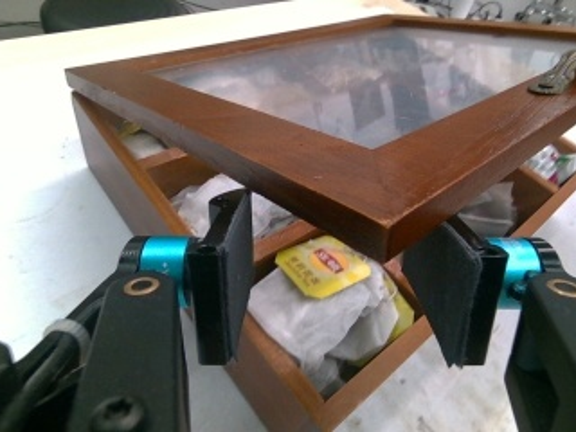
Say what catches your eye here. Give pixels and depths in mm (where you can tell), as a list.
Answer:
- metal handle (567,69)
- yellow-tagged tea bag (328,269): 152 mm

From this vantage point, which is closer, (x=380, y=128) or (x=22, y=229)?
(x=380, y=128)

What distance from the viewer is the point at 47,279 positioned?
0.602 feet

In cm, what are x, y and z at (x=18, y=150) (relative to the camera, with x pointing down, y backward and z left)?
(-3.9, -23.2, 15.9)

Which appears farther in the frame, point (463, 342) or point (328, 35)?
point (328, 35)

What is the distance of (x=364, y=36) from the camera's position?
27.4 centimetres

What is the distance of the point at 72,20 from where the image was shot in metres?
0.779

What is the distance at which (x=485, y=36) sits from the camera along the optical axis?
0.826ft

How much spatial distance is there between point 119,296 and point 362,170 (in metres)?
0.052

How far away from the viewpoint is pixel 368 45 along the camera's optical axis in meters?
0.245

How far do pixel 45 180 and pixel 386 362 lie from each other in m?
0.203

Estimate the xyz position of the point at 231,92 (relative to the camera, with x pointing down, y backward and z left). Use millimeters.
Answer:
(-56, -179, 26)

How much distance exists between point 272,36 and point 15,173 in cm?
17.6

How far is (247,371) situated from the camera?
0.480ft

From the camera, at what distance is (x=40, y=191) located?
0.215 m

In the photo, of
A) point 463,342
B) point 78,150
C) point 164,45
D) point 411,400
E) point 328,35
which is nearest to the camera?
point 463,342

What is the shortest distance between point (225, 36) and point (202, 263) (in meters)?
0.388

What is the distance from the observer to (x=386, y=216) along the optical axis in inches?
2.67
